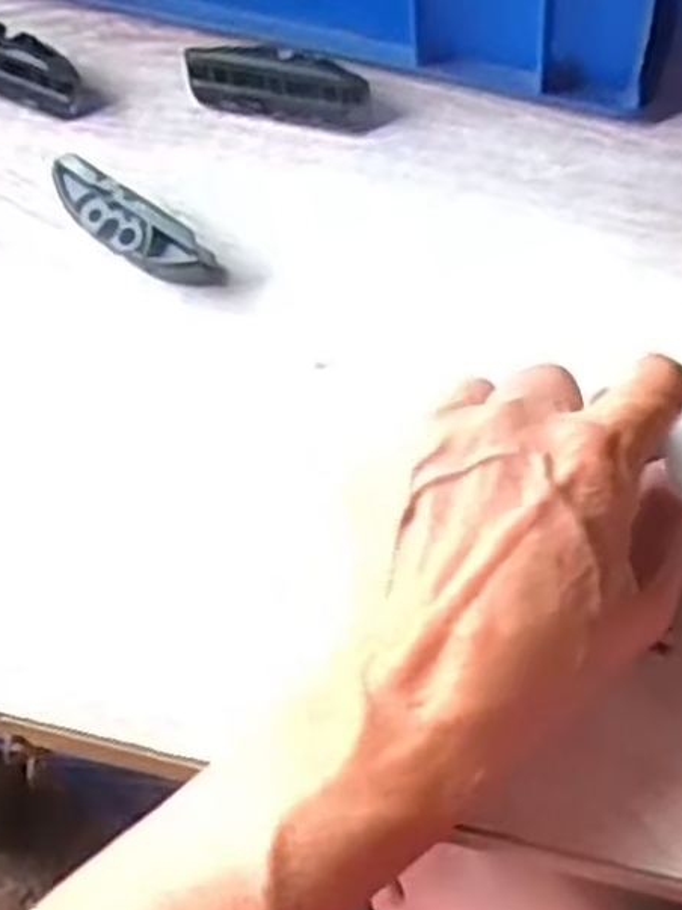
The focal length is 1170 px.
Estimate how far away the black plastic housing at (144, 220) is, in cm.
42.2
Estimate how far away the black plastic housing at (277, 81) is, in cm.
45.2
